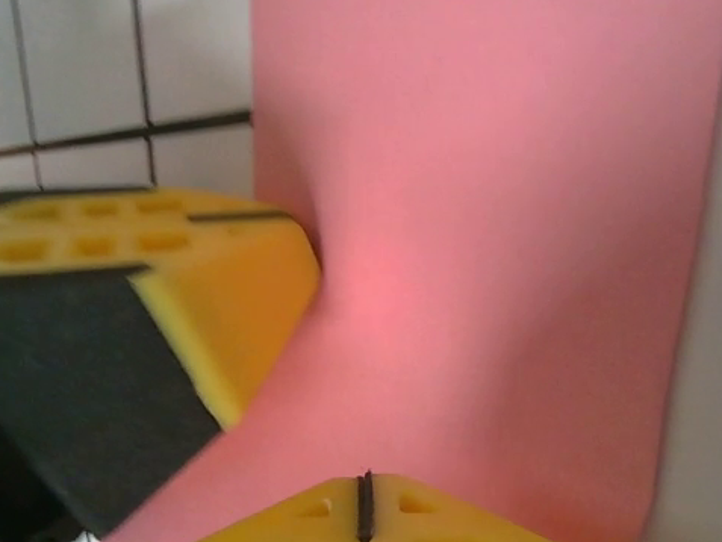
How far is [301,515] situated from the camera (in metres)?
0.076

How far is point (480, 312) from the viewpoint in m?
0.101

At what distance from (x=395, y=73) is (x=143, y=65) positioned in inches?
3.74

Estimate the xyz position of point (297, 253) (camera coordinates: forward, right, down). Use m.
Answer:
(0.120, -0.013, -0.003)

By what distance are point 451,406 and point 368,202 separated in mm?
41

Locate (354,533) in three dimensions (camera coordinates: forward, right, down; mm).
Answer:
(71, -1, 32)

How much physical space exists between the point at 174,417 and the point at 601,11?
0.299 feet

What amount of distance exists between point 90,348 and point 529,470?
0.243ft

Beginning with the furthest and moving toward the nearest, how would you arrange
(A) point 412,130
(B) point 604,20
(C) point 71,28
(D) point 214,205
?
(C) point 71,28
(D) point 214,205
(A) point 412,130
(B) point 604,20

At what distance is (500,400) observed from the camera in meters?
0.101

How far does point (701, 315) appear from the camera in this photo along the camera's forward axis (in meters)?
0.077

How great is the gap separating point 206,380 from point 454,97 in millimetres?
63

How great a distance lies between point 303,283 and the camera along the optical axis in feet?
0.400

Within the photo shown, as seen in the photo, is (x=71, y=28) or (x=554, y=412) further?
(x=71, y=28)

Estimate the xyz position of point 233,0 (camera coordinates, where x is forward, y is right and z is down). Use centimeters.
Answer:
(13.5, -2.8, -6.0)

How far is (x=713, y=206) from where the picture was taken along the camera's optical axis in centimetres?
7.4

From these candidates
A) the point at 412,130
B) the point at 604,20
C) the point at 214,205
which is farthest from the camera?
the point at 214,205

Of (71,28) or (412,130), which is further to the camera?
(71,28)

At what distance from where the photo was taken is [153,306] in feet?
0.309

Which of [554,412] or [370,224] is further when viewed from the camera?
[370,224]

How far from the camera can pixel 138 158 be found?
0.178 m

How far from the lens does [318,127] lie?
0.122 metres

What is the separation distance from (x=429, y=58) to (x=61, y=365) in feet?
0.255
